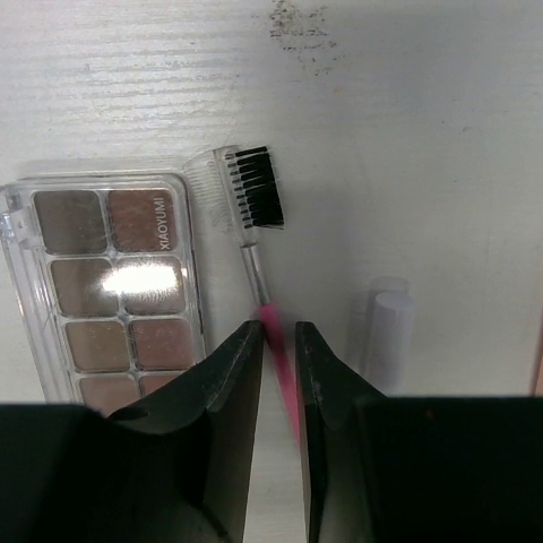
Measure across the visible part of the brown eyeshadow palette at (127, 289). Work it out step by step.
Actual span ≈ 5.8 cm
Opposite edges: (19, 302), (196, 282)
Span in pixels = √((196 - 19)² + (302 - 282)²) = 178 px
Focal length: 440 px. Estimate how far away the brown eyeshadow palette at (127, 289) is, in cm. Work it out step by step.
Distance = focal length · actual span / span in pixels = 440 · 5.8 / 178 = 14.3 cm
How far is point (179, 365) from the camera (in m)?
0.149
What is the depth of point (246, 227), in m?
0.135
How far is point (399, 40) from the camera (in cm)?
11.8
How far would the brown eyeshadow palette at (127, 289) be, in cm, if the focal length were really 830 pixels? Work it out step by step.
Distance = focal length · actual span / span in pixels = 830 · 5.8 / 178 = 27.0 cm
